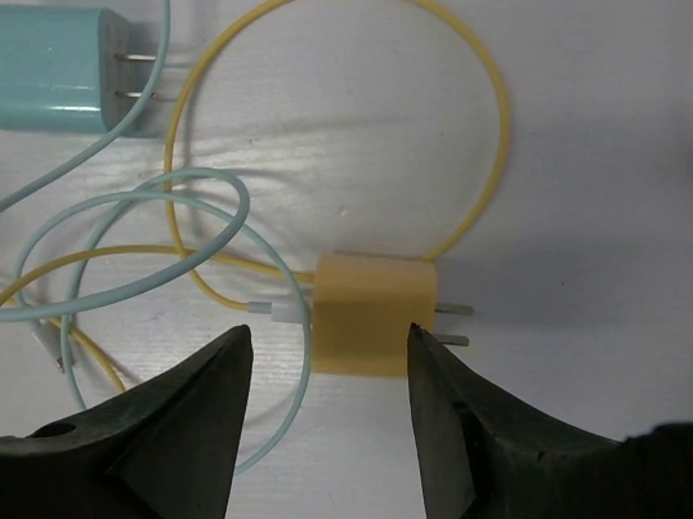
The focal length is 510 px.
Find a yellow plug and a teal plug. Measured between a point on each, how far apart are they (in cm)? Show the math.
Yellow plug: pixel (367, 299), depth: about 16.9 cm
Teal plug: pixel (56, 74), depth: about 16.5 cm
Gap in the image plane: about 12.7 cm
Depth gap = 16.9 - 16.5 = 0.4 cm
Total distance = sqrt(gap in the image plane^2 + depth gap^2) = sqrt(12.7^2 + 0.4^2) = 12.7 cm
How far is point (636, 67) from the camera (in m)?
0.173
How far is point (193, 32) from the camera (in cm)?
18.3
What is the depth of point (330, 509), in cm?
21.9
